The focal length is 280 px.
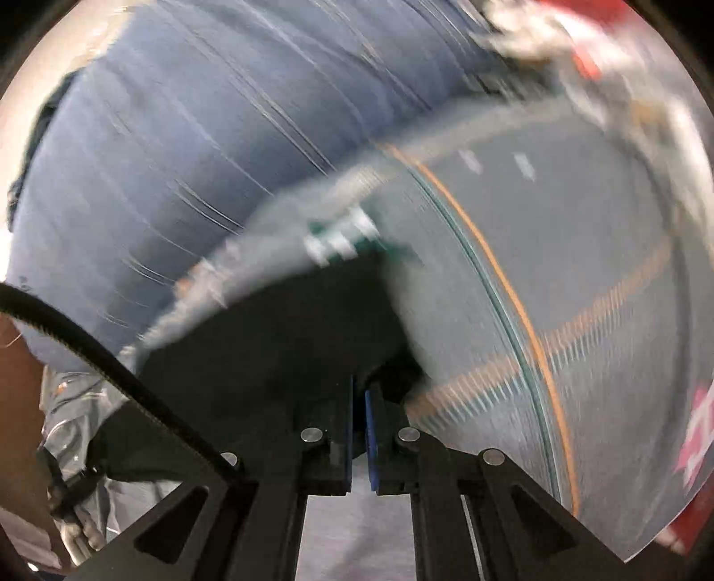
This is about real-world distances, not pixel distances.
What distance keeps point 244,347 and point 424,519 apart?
0.635ft

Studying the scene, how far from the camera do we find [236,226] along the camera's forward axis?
344 mm

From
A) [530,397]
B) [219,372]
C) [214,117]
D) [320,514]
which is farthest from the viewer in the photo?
[214,117]

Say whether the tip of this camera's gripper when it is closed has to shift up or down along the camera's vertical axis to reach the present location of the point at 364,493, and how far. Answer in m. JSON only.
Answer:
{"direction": "down", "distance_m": 0.077}

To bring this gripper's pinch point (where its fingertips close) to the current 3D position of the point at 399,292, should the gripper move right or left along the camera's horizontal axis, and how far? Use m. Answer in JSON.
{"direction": "right", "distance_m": 0.030}

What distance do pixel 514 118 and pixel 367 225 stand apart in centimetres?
20.9

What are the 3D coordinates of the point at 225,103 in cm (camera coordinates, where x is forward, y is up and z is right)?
(22.7, 23.8, -14.8)

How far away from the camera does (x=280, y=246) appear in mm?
256

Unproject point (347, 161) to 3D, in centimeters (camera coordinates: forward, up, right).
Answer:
(31.4, 18.6, -0.6)

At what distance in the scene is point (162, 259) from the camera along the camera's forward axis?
1.110 ft

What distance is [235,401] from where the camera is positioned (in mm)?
187

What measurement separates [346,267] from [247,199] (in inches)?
8.06

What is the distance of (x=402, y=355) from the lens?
0.529ft

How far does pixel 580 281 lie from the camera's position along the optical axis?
0.13 metres

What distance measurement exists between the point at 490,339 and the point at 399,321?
0.06m

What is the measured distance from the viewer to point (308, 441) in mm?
75

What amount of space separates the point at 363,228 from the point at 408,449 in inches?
7.02

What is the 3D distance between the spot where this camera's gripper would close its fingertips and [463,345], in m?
0.07

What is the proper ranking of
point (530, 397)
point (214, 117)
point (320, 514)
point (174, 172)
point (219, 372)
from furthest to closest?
point (174, 172), point (214, 117), point (219, 372), point (320, 514), point (530, 397)

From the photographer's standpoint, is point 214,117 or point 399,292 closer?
point 399,292

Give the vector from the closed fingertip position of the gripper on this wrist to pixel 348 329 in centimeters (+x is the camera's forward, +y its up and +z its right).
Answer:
(5.3, 2.2, -0.4)

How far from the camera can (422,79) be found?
248mm

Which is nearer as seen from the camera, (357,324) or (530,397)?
(530,397)

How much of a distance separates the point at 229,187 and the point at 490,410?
0.35 metres

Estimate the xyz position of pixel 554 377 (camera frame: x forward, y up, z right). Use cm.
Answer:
(11.9, -3.9, 11.2)

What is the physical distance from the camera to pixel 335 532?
136mm

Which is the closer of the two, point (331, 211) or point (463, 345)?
point (463, 345)
